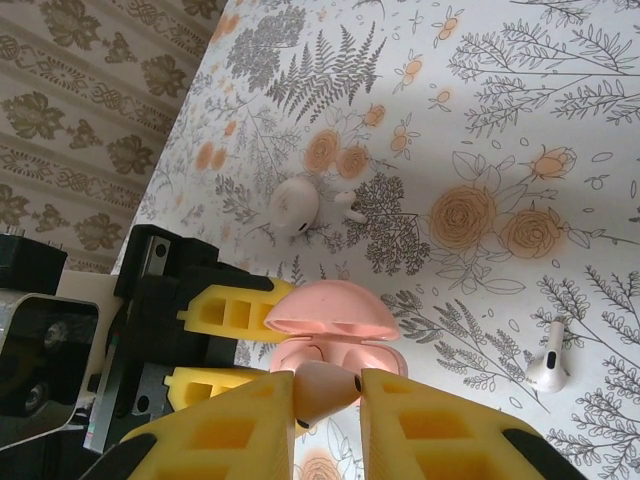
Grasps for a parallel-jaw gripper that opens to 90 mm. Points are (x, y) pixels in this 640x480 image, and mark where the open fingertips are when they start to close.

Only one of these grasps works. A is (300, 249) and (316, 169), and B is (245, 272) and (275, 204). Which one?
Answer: A

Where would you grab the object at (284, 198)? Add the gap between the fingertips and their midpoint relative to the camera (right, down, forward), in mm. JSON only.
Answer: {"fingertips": [[284, 245], [316, 171]], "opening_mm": 68, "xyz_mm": [-19, -26, 330]}

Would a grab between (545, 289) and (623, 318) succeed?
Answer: No

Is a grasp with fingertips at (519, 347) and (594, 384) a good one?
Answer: Yes

